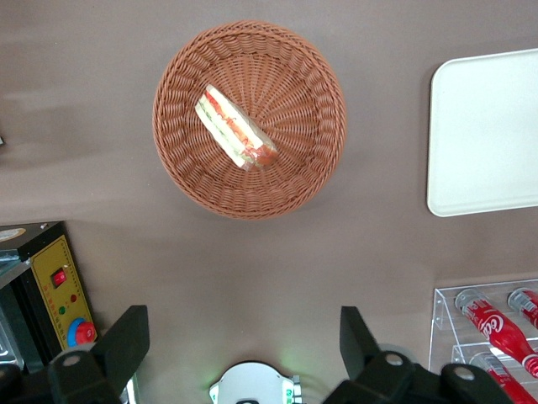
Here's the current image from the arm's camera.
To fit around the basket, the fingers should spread 29.1cm.
